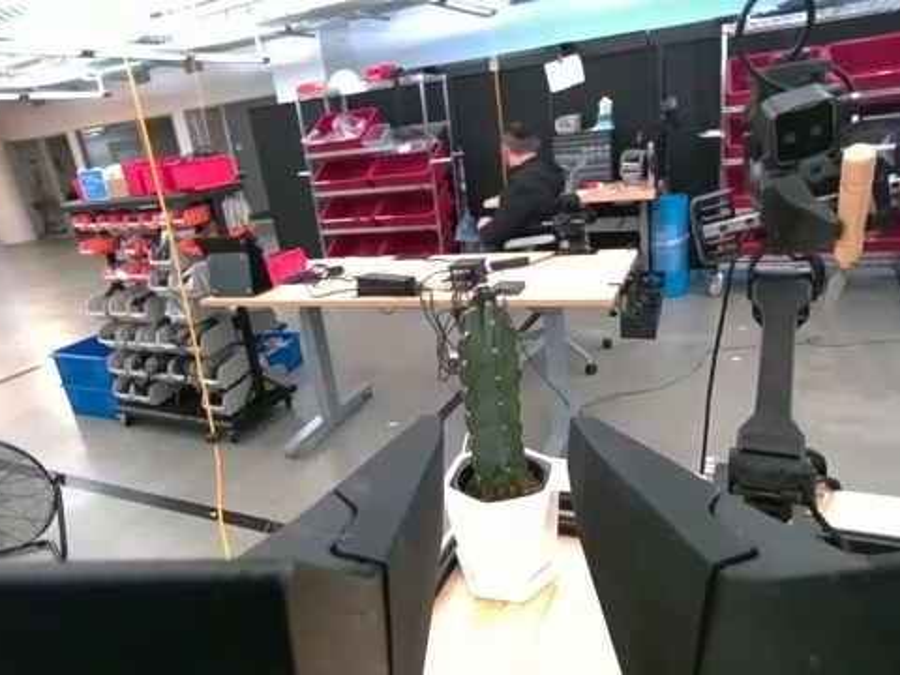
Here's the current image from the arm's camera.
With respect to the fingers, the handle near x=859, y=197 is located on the right.
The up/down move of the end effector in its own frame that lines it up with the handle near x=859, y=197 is 12 millimeters up.
